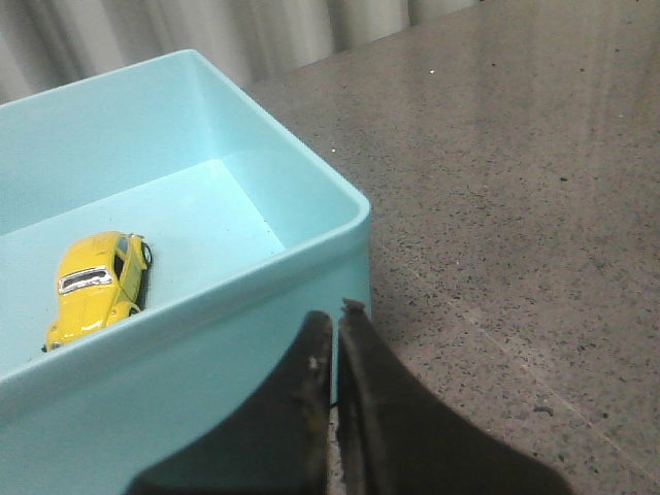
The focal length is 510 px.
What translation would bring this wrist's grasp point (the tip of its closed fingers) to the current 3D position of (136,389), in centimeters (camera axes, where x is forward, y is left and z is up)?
(6.3, 6.7, -2.4)

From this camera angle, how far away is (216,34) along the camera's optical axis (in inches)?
24.09

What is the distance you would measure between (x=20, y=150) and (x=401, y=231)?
0.992 ft

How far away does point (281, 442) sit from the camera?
0.200ft

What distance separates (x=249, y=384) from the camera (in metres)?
0.205

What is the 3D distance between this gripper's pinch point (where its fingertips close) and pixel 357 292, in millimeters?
91

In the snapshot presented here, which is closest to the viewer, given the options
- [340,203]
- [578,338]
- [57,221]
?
[340,203]

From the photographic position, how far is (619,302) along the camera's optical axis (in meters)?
0.267

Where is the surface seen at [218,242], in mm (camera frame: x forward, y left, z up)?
(364, 81, -11)

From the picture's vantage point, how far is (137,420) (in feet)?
0.614

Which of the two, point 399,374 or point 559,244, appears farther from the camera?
point 559,244

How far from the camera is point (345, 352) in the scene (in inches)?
3.55

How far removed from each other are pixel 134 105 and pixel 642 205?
0.380 m

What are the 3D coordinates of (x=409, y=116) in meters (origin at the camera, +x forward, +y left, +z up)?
(0.490, -0.076, 0.107)

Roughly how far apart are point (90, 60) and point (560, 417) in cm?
57.2

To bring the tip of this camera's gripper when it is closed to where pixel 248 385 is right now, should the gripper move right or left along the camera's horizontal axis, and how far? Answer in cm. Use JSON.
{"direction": "left", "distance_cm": 3.3}

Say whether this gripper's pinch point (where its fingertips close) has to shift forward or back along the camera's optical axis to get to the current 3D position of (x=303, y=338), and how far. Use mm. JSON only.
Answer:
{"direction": "back", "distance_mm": 21}

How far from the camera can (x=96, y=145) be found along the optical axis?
0.421 meters

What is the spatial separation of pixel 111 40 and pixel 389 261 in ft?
1.437

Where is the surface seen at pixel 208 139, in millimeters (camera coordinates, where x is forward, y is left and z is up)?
(453, 108, 78)

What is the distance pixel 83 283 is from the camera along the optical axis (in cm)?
29.2

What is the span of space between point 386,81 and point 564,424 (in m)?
0.431

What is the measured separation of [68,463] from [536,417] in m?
0.188

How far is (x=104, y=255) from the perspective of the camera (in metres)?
0.305

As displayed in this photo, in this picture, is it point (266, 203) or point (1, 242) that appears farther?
point (1, 242)

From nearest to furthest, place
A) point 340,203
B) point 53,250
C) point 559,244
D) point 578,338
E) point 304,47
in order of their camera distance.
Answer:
point 340,203 → point 578,338 → point 559,244 → point 53,250 → point 304,47

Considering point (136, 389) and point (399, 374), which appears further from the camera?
point (136, 389)
